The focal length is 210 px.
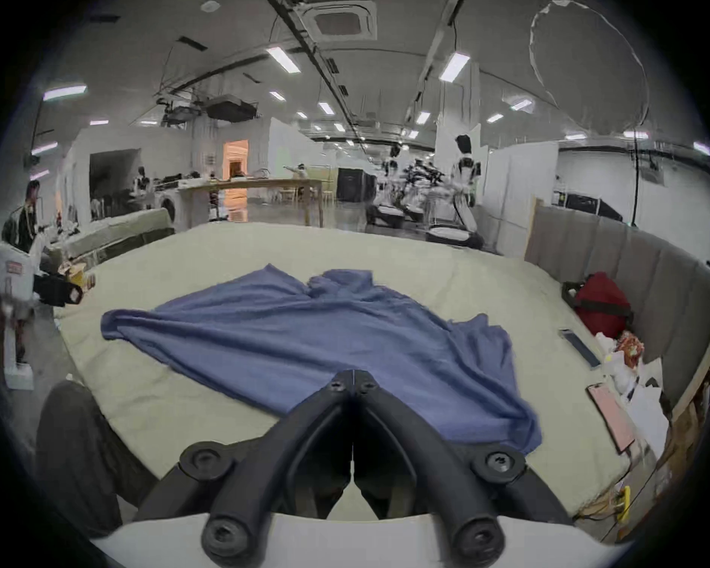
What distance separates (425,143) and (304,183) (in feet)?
23.424

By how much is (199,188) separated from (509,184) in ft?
13.420

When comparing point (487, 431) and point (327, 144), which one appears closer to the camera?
point (487, 431)

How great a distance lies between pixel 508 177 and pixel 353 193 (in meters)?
6.094

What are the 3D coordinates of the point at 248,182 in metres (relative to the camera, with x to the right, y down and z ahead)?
(-1.036, -0.983, 1.770)

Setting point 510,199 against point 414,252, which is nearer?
point 414,252

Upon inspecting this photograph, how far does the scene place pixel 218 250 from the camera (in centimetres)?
68.2

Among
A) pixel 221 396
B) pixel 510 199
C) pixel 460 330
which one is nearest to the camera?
pixel 221 396

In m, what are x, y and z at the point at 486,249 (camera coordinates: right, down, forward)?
(2.113, -0.555, 2.984)

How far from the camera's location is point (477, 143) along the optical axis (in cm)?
259.7

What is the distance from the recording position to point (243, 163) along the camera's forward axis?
19.422 ft

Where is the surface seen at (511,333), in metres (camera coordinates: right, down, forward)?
(0.323, 0.103, 0.359)

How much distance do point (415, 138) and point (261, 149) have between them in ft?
17.907

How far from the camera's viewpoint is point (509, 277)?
0.676 metres

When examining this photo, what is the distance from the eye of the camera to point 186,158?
4928mm

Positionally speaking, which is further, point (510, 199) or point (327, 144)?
point (327, 144)

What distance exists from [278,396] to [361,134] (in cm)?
890.5

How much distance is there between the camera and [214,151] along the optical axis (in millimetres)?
5542

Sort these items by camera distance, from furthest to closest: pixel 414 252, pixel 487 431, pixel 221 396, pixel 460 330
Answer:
pixel 414 252 → pixel 460 330 → pixel 221 396 → pixel 487 431

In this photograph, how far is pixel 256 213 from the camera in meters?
4.968

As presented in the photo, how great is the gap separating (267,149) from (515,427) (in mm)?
7595

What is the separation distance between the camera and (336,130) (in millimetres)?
6830

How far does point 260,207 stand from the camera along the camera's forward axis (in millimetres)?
5713
